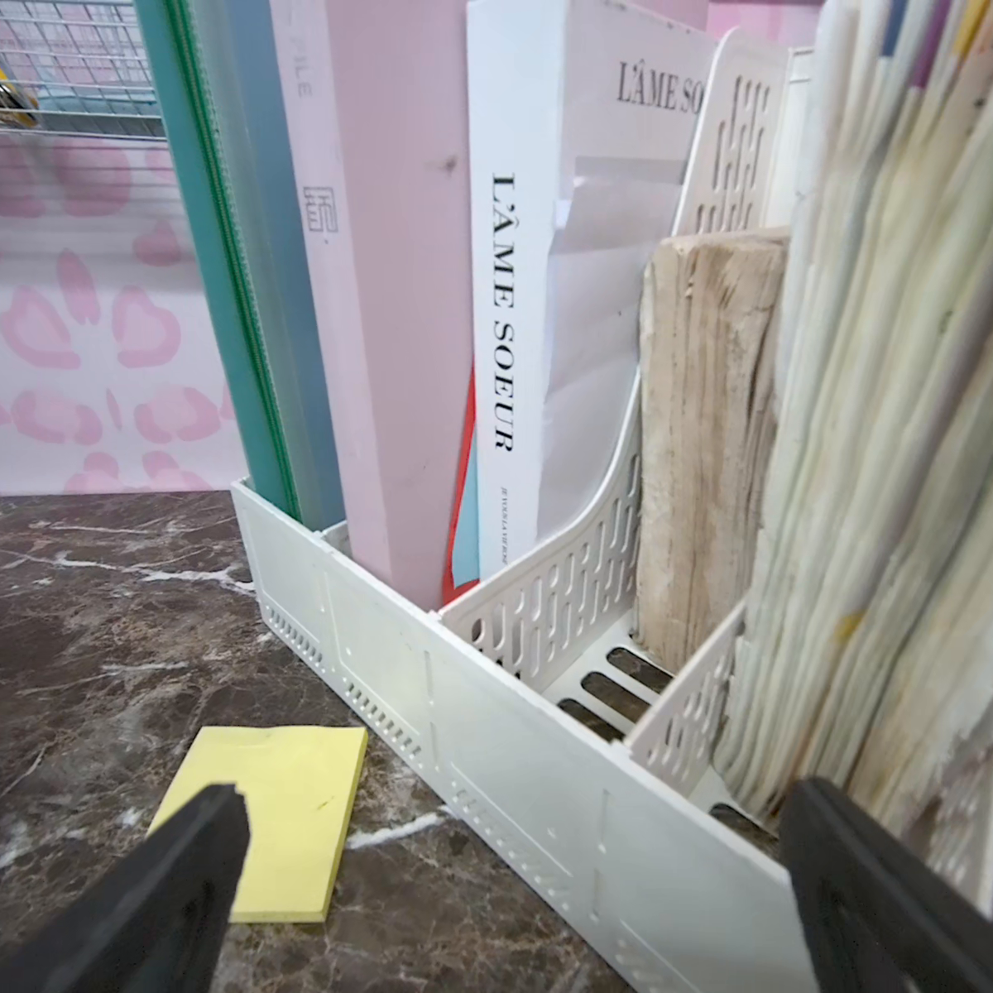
**Question:** What's the lateral misalignment of the low white perforated basket seen at (x=467, y=684) relative to the jaws? Answer in a sentence.
**Answer:** With respect to the gripper tips, the lateral displacement of the low white perforated basket seen at (x=467, y=684) is 0.015 m left.

**Question:** Along the approach direction, how far must the gripper still advance to reach the low white perforated basket seen at (x=467, y=684)? Answer in a sentence.
**Answer:** Along the tool axis, the low white perforated basket seen at (x=467, y=684) sits beyond the tool tip by 0.085 m.

